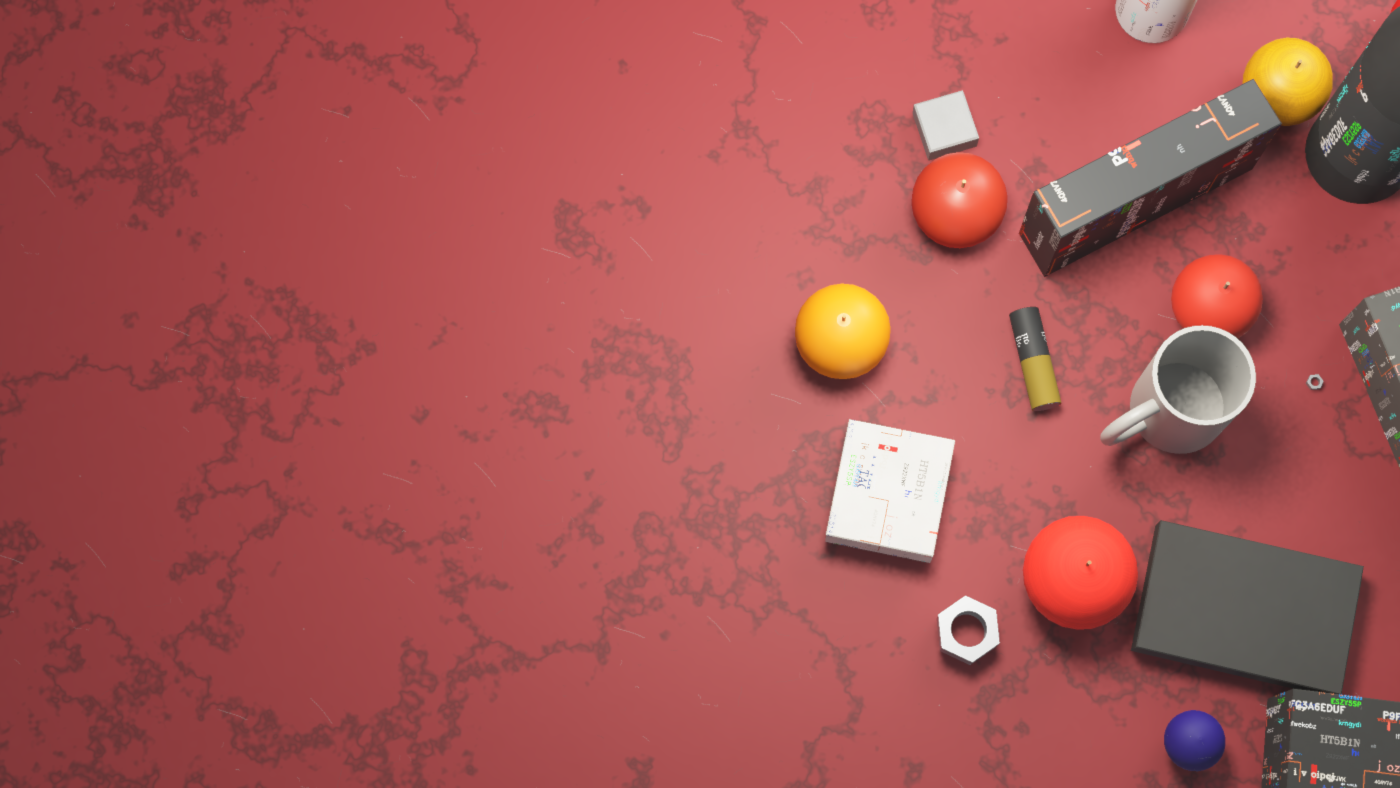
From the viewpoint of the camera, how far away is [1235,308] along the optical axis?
143.0cm

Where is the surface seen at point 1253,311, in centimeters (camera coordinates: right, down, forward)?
(37.5, -5.6, 143.7)

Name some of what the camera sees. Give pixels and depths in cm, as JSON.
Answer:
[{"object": "box", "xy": [1247, 608], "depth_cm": 141.5}, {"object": "battery", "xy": [1035, 358], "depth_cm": 146.1}]

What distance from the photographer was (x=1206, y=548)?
1425 millimetres

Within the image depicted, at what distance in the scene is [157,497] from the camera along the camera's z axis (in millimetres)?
1485

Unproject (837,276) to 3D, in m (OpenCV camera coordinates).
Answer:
(0.097, -0.083, 1.502)

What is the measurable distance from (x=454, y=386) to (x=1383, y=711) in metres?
0.657

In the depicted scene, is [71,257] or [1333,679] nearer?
[1333,679]

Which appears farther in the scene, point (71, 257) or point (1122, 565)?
point (71, 257)

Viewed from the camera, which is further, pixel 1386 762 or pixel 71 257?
pixel 71 257

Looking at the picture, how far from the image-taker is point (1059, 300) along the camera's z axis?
1.491 metres

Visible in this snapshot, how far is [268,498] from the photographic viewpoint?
4.860ft

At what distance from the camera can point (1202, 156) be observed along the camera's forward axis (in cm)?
141.3

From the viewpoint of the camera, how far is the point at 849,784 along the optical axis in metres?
1.421

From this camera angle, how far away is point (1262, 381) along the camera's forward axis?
4.830 feet

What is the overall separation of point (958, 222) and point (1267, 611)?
0.333 m

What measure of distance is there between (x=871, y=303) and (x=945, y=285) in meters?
0.080

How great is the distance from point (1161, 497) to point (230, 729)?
65.6cm
